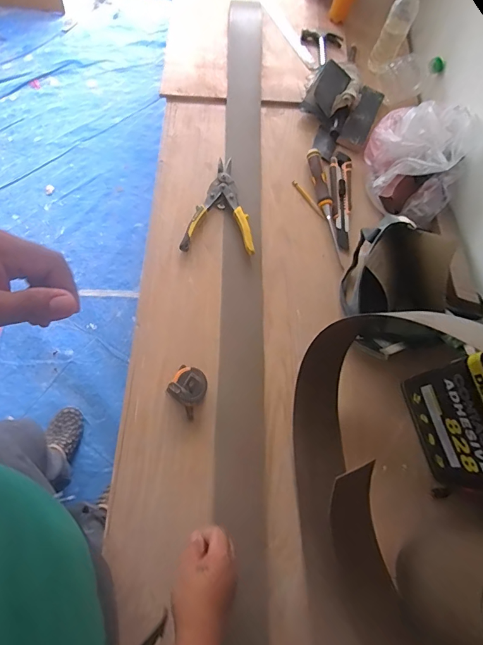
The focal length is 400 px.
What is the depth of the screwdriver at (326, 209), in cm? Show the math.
Edge pixels: (312, 148), (340, 267)
True size across the line of sight: about 25.3 cm
Apparent size = sqrt((340 - 312)^2 + (267 - 148)^2) = 122 px
Distance = focal length * true size / apparent size = 400 * 25.3 / 122 = 83.0 cm
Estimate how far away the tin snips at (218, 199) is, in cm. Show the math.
Edge pixels: (229, 159), (181, 251)
True size across the line of sight: about 21.7 cm
Apparent size = sqrt((229 - 181)^2 + (251 - 159)^2) = 104 px
Distance = focal length * true size / apparent size = 400 * 21.7 / 104 = 83.5 cm
